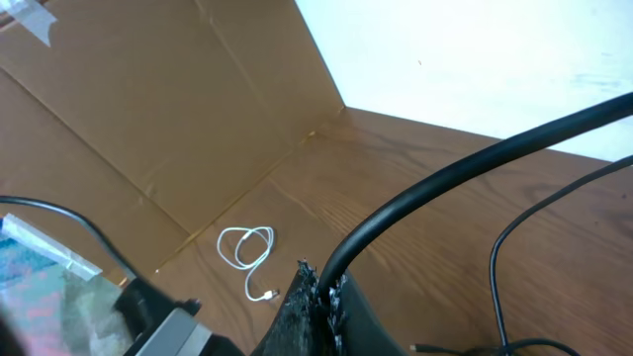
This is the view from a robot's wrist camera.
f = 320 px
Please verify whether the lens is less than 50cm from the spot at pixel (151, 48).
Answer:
no
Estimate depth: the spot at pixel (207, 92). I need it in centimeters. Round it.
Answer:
79
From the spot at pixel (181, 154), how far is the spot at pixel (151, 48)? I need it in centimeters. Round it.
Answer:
25
